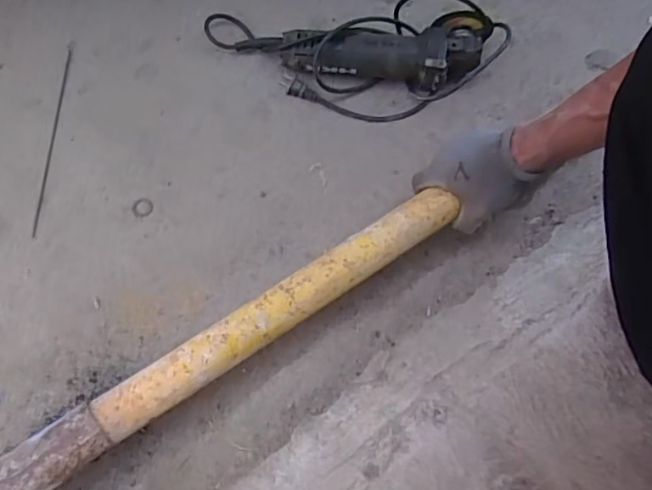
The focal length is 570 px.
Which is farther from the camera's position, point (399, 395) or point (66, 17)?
point (66, 17)

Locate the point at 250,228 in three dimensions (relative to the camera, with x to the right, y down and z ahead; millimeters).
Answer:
(-95, -22, 706)

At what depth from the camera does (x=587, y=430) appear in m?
0.612

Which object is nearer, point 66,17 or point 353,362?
point 353,362

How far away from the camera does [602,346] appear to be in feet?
2.138

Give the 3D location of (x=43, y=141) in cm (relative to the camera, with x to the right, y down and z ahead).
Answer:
(-37.1, -13.6, 71.2)

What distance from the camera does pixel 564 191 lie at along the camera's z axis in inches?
30.53

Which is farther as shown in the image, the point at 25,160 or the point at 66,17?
the point at 66,17

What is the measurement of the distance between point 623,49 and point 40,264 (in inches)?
34.63

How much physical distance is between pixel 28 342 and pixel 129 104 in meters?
0.331

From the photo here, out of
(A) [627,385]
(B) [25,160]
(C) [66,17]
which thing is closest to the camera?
(A) [627,385]

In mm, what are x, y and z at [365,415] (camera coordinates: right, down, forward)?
(41, 183, 637)

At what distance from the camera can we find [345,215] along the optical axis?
28.48 inches

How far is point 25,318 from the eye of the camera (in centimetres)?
65.3

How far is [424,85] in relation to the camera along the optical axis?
774mm

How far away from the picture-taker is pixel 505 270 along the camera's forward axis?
718 mm

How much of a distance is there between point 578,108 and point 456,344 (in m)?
0.288

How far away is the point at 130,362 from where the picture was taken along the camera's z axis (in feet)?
2.146

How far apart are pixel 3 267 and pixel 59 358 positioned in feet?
0.433

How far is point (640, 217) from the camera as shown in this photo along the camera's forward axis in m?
0.386

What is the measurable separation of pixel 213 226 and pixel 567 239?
1.459 ft

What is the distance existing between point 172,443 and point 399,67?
1.807 feet

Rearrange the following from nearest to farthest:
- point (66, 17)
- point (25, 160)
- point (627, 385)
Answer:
point (627, 385), point (25, 160), point (66, 17)
